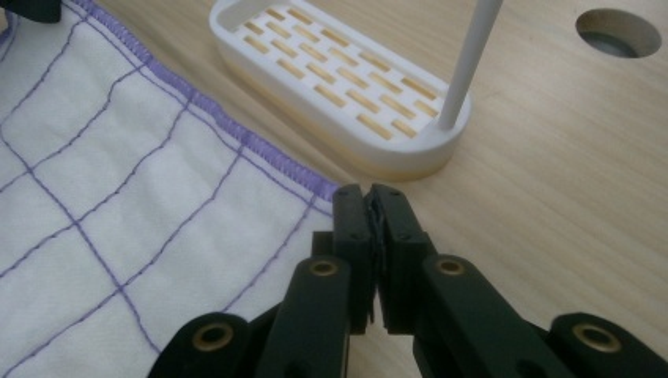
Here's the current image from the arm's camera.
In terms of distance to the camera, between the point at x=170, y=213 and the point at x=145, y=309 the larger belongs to the point at x=170, y=213.
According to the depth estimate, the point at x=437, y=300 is 0.061 meters from the camera.
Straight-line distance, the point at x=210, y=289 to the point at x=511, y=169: 0.154 meters.
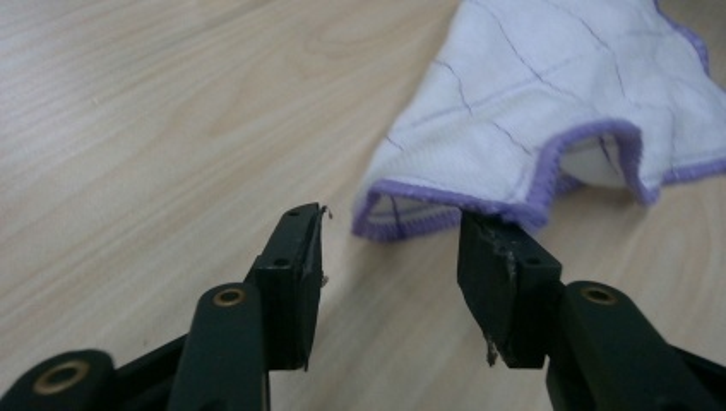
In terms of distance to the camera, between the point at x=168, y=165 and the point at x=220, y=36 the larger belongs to the point at x=220, y=36.
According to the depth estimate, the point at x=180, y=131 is 0.164 meters from the camera.
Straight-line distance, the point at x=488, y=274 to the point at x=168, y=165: 0.133 meters.
